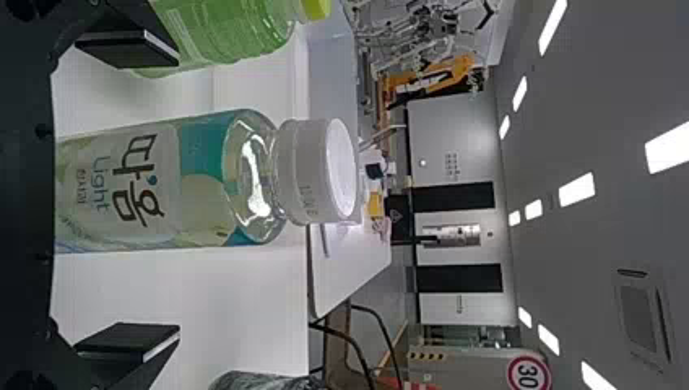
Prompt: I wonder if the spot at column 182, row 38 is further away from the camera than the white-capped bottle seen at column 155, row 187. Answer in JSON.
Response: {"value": true}

